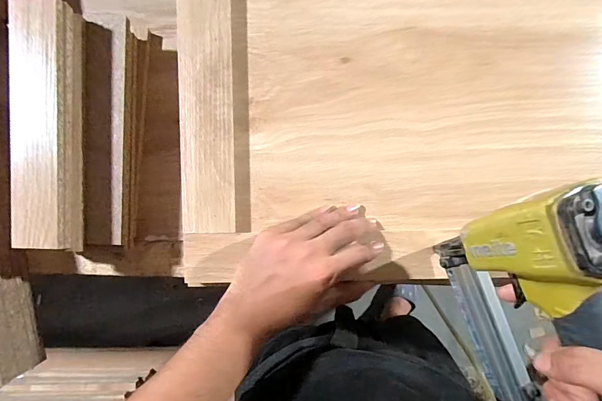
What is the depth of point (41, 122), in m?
0.44
